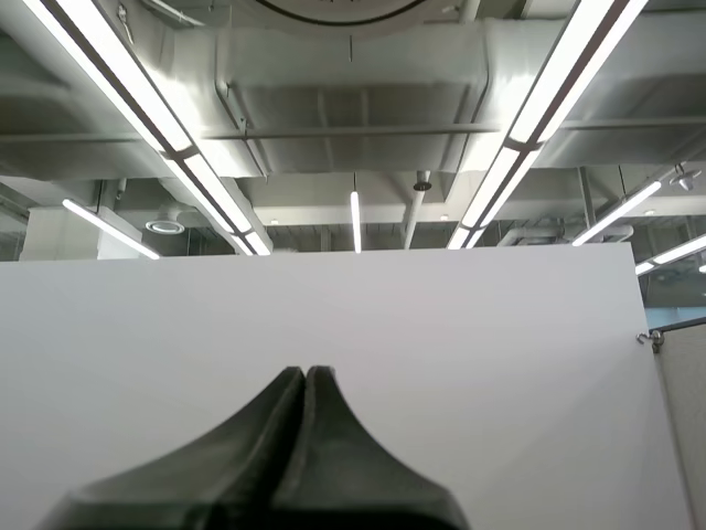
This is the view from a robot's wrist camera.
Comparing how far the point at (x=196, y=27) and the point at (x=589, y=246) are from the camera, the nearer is the point at (x=589, y=246).
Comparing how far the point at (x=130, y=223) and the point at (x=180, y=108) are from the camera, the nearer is the point at (x=180, y=108).
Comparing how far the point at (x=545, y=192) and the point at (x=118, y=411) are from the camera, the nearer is the point at (x=118, y=411).
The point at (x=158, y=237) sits 4.68 m from the camera.
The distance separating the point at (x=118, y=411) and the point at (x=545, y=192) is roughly 4.50 m.
